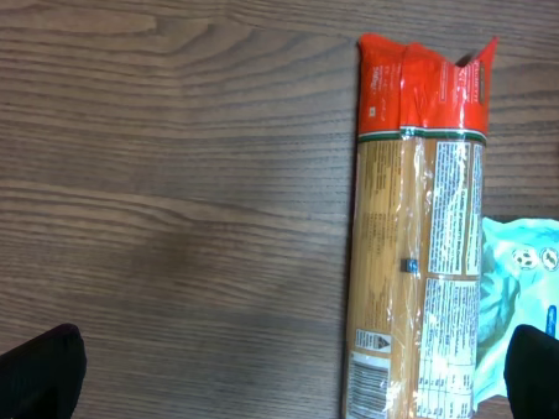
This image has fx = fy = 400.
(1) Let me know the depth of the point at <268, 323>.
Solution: 27.4 centimetres
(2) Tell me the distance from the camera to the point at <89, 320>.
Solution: 27.8 centimetres
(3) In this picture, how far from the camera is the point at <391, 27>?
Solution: 27.2 centimetres
